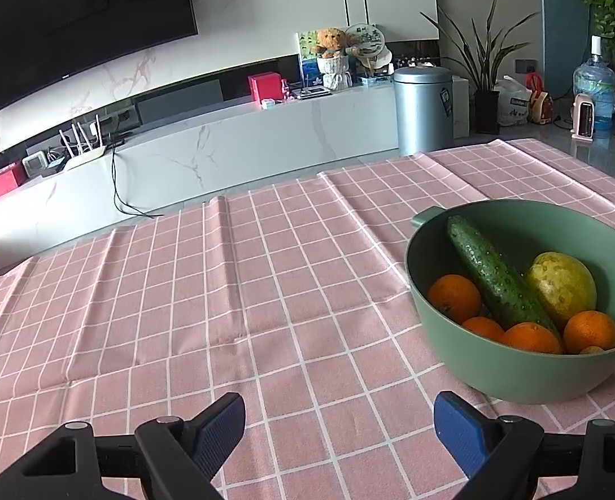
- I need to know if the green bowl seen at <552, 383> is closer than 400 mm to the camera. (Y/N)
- Y
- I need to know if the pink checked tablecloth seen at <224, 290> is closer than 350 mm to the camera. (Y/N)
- N
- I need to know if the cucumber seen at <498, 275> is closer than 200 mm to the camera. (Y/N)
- N
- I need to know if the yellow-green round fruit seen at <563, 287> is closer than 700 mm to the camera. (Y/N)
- Y
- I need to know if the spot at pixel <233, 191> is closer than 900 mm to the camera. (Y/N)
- N
